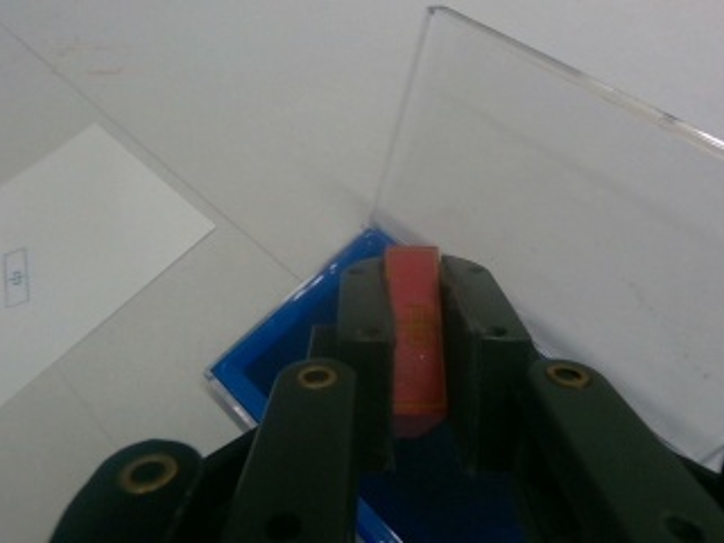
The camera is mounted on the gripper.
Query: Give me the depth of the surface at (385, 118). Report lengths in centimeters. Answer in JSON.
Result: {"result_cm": 24.9}
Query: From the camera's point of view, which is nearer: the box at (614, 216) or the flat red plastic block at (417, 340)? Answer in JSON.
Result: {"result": "flat red plastic block"}
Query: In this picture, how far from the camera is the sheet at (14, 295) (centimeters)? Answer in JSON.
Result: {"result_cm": 21.3}
